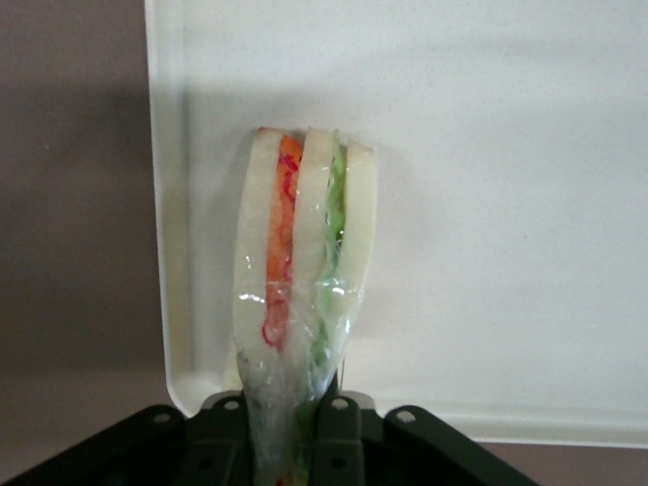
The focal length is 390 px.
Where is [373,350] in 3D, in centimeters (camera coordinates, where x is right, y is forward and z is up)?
(2.6, 22.3, -5.8)

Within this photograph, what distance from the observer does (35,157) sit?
0.175 meters

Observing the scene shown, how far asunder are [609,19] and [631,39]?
14mm

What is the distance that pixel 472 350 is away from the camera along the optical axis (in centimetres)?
22.6

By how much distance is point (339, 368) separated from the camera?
0.225 meters

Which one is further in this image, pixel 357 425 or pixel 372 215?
pixel 372 215

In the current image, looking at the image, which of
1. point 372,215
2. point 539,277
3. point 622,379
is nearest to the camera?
point 372,215

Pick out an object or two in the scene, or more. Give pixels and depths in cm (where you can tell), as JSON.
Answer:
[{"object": "cream tray", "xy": [506, 203], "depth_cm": 19.2}, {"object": "clear-wrapped sandwich", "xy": [305, 263]}]

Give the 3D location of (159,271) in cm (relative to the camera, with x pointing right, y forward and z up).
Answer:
(-8.5, 20.0, -1.2)

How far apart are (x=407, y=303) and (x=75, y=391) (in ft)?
0.649

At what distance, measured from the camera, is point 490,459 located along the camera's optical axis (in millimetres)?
93

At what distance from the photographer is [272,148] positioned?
15.3 centimetres

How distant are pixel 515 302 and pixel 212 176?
17.2 cm

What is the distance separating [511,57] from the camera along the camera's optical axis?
0.166 m

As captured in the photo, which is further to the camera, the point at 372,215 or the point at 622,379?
the point at 622,379

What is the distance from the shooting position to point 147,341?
0.709 ft

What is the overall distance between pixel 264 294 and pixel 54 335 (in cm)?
15.8

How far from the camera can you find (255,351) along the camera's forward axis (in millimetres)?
120
